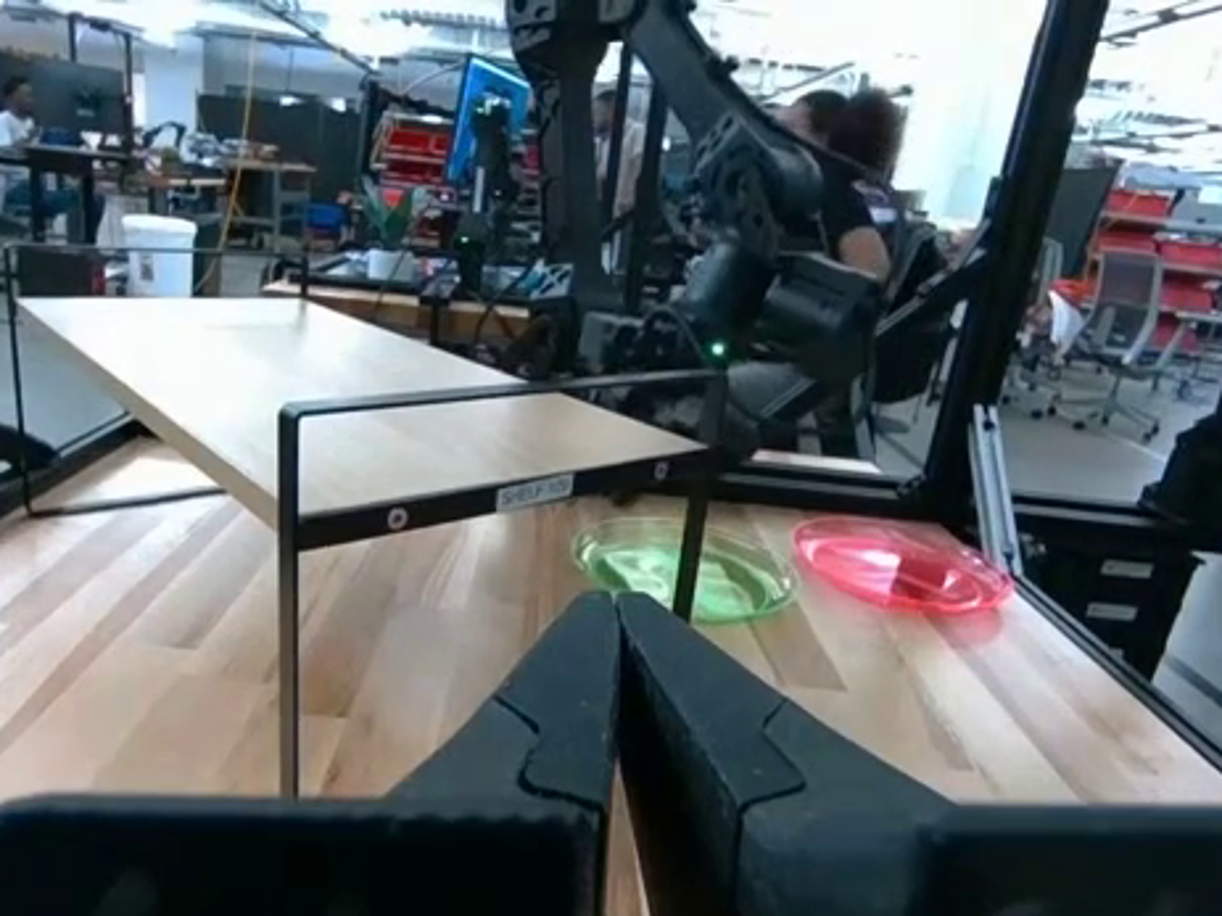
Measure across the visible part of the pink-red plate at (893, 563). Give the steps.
Real span ≈ 16.3 cm
Edges: (796, 550), (1012, 583)
Apparent span = sqrt((1012 - 796)^2 + (583 - 550)^2) = 219 px
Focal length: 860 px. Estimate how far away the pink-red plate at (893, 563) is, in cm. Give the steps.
Depth = focal length * real span / apparent span = 860 * 16.3 / 219 = 64.0 cm
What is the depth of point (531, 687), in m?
0.076
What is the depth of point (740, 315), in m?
0.596
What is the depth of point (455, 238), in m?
1.903
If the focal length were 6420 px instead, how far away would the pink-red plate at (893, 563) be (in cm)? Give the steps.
Depth = focal length * real span / apparent span = 6420 * 16.3 / 219 = 477.8 cm
